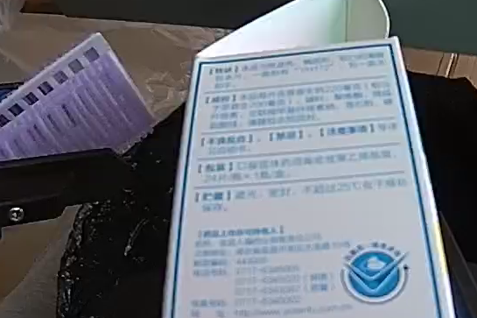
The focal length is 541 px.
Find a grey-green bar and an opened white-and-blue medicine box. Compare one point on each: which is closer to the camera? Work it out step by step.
Grey-green bar: pixel (430, 10), depth ≈ 15.1 cm
Opened white-and-blue medicine box: pixel (307, 212), depth ≈ 8.8 cm
Depths: 8.8 < 15.1
Closer: opened white-and-blue medicine box
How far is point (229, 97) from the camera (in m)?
0.106
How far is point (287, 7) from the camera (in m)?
0.123
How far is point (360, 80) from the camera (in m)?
0.106
